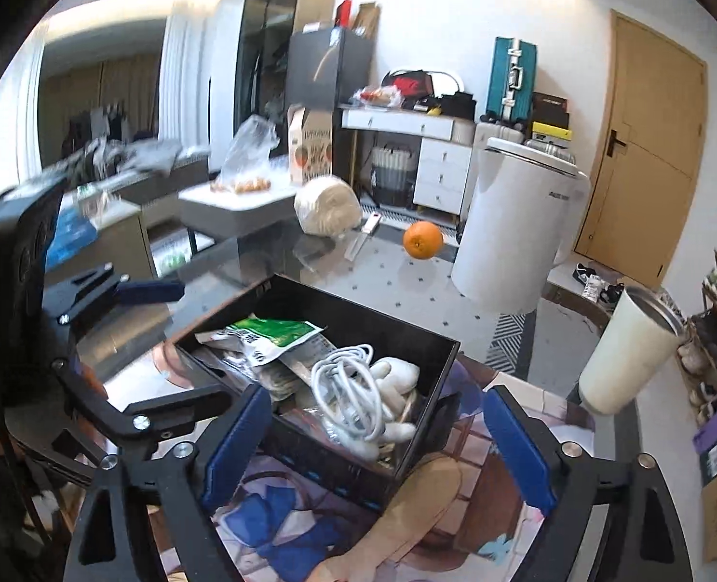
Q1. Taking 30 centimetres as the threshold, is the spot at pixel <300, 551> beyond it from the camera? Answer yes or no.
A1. No

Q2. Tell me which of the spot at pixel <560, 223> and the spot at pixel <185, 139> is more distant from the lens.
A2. The spot at pixel <185, 139>

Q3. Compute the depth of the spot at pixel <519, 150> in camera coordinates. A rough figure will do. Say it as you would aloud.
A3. Twenty-eight centimetres

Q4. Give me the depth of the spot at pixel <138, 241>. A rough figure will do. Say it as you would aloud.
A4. Sixty centimetres

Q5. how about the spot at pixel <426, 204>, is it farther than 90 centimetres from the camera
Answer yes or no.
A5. Yes

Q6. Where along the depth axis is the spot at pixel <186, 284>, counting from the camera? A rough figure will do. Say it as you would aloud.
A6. Thirty-eight centimetres

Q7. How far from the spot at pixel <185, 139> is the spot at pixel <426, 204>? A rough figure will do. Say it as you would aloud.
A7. Two hundred ninety-one centimetres

